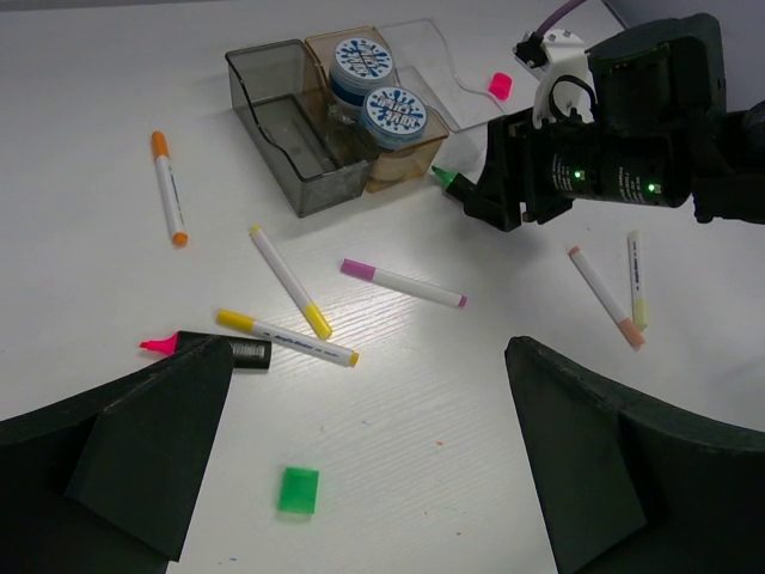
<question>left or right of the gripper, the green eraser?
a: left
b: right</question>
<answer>a</answer>
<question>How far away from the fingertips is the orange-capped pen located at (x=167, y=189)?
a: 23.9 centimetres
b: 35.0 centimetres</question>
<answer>b</answer>
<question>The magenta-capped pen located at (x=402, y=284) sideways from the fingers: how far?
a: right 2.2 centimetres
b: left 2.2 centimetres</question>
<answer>a</answer>
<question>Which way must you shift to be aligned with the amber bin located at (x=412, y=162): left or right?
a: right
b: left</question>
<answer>a</answer>
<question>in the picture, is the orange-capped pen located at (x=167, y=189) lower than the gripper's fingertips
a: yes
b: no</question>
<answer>b</answer>
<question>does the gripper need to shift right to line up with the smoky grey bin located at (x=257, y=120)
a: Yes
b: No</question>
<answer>b</answer>
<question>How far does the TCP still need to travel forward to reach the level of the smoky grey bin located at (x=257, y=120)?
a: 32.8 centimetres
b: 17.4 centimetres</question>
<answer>a</answer>
